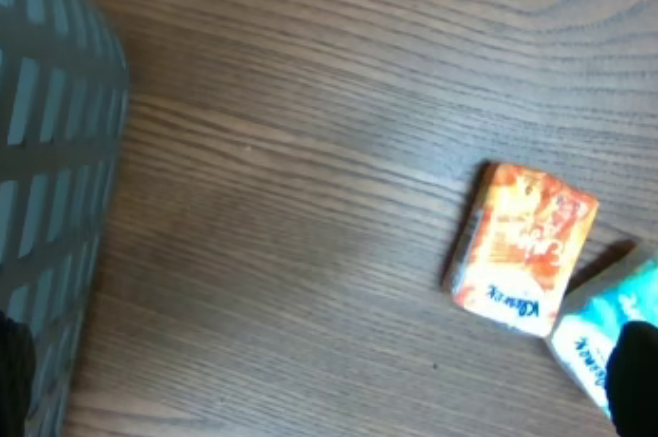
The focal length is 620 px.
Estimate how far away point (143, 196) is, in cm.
33.7
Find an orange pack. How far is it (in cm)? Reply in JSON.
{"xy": [533, 213], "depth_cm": 30.6}
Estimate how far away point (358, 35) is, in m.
0.335
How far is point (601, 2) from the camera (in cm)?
33.2
